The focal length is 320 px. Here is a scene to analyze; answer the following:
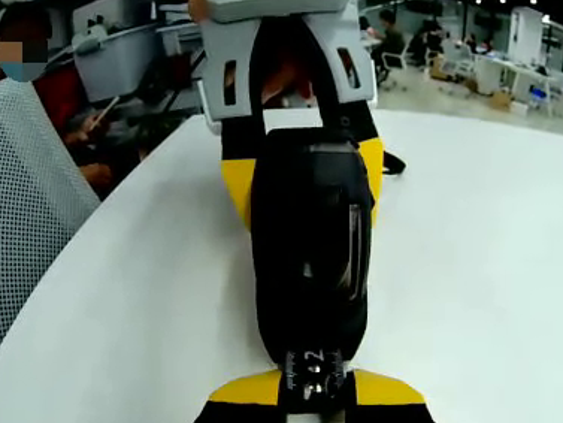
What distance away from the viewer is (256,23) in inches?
5.96

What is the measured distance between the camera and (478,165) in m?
0.29

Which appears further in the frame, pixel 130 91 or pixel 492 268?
pixel 130 91

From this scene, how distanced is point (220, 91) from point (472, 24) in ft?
19.73

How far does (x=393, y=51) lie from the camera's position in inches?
158.56

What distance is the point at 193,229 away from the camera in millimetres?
234

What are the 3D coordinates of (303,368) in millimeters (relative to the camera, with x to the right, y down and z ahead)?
(8, 64, 119)

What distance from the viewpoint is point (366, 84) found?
16.4cm

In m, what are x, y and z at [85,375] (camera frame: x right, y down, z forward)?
(-0.106, 0.085, 0.128)

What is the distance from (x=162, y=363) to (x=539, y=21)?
234.90 inches

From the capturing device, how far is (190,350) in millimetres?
146

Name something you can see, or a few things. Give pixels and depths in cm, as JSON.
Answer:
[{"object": "case", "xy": [311, 226], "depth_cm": 11.4}]

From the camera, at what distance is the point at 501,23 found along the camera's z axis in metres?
3.74

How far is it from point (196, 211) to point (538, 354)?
25.9cm

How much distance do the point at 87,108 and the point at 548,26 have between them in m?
6.10

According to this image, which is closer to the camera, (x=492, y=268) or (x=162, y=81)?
(x=492, y=268)

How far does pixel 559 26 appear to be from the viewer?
2.98m
